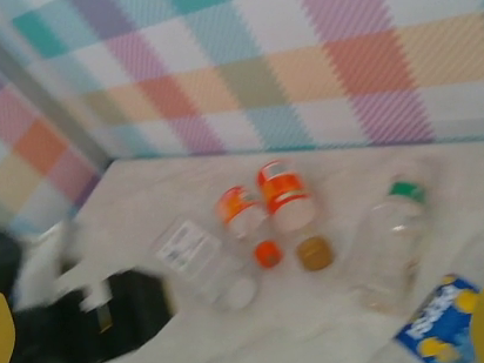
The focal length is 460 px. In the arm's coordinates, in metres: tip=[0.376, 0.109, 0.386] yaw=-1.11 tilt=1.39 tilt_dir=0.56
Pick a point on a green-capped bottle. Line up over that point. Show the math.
Green-capped bottle: at (397, 233)
Where the gripper would land: below the picture
Offset right in the picture ≈ 0.013 m
Offset up in the picture ≈ 0.263 m
Picture right, in the arm's axes = (cos(yaw), sin(yaw)) = (cos(-1.11), sin(-1.11)) = (0.445, -0.896)
Picture up, in the arm's axes = (-sin(yaw), cos(yaw)) = (0.896, 0.445)
Move = offset right × picture right + offset up × picture up = 0.013 × (0.445, -0.896) + 0.263 × (0.896, 0.445) = (0.241, 0.105) m
New position = tip + move = (0.376, 0.109) + (0.241, 0.105) = (0.617, 0.214) m
Length of the move = √(0.241² + 0.105²) = 0.263 m
Already lined up (within 0.02 m)? 0.263 ≥ 0.02, so no
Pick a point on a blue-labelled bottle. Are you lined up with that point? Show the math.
Blue-labelled bottle: at (438, 327)
Where the gripper would land: below the picture
Offset right in the picture ≈ 0.020 m
Offset up in the picture ≈ 0.149 m
Picture right, in the arm's axes = (cos(yaw), sin(yaw)) = (cos(-1.11), sin(-1.11)) = (0.445, -0.896)
Picture up, in the arm's axes = (-sin(yaw), cos(yaw)) = (0.896, 0.445)
Move = offset right × picture right + offset up × picture up = 0.020 × (0.445, -0.896) + 0.149 × (0.896, 0.445) = (0.142, 0.048) m
New position = tip + move = (0.376, 0.109) + (0.142, 0.048) = (0.518, 0.157) m
Length of the move = √(0.142² + 0.048²) = 0.150 m
Lined up (within 0.02 m)? 0.150 ≥ 0.02, so no
